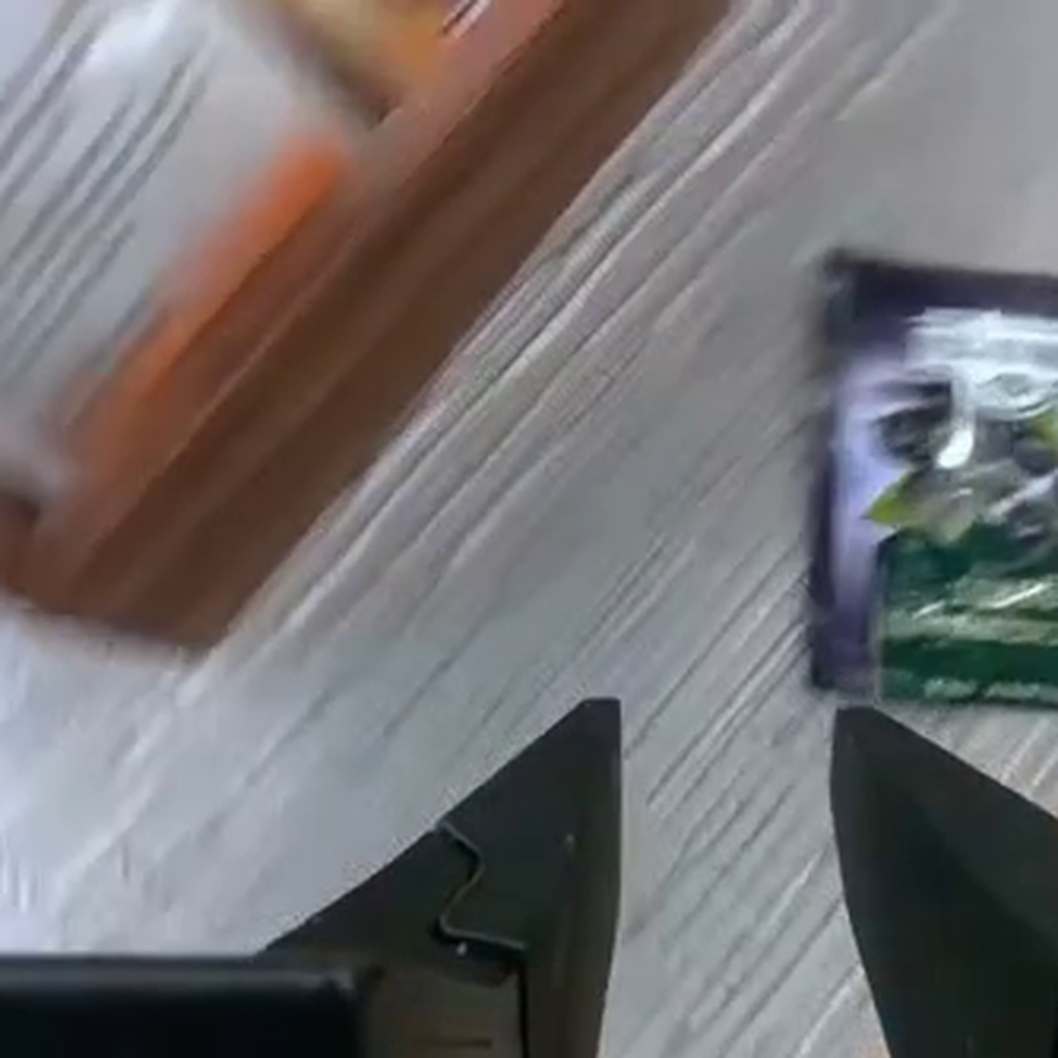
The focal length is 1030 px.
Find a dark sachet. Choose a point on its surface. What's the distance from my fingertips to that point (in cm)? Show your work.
Where the fingertips would meet: at (749, 758), depth ~ 11.0 cm
Dark sachet: at (999, 492), depth ~ 16.9 cm
Forward = object depth - fingertip depth = 16.9 - 11.0 = 5.9 cm
Right of the fingertips ~ 4.7 cm
Down from the fingertips ~ -3.3 cm
Straight-line distance = sqrt(forward**2 + right**2 + down**2) = sqrt(5.9**2 + 4.7**2 + (-3.3)**2) = 8.2 cm
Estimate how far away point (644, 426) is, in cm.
17.3
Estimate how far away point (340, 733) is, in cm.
16.4
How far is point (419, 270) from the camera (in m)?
0.147
